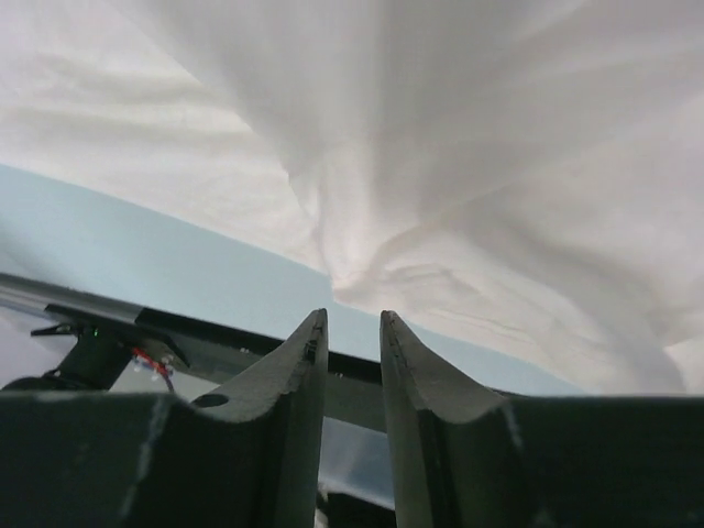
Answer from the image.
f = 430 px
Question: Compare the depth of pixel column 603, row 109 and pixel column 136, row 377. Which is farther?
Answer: Pixel column 136, row 377

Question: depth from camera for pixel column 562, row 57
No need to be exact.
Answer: 11 cm

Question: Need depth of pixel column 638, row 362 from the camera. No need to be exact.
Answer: 22 cm

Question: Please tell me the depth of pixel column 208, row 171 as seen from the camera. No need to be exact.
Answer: 23 cm

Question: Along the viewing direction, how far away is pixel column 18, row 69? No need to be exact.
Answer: 21 cm

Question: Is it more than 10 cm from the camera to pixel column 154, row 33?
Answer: Yes

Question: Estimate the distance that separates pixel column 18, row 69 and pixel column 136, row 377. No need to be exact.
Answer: 52 cm

